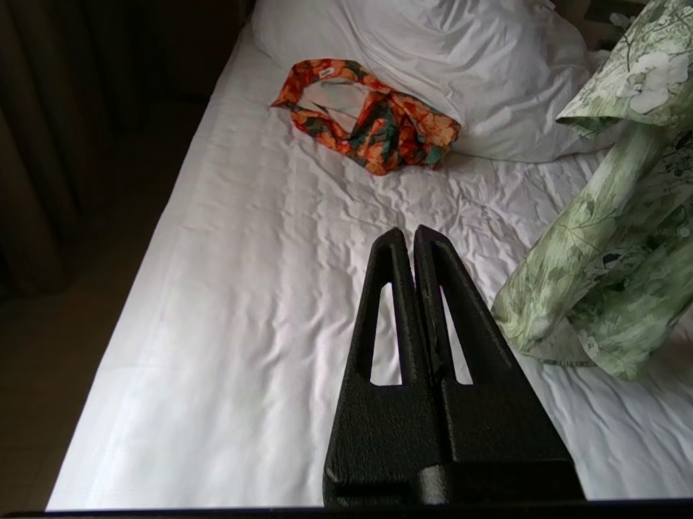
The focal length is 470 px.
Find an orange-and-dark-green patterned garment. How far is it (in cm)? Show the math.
Position in the image: (369, 121)
Edges: (344, 153), (384, 85)
Size in the image = √((384 − 344)² + (153 − 85)²) = 79 px
Real size ≈ 18.8 cm
Distance from the camera = focal length × real size ÷ size in the image = 470 × 18.8 ÷ 79 = 111.8 cm
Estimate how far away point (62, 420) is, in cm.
112.4
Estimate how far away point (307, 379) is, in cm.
67.8
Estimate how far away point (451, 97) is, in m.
1.098
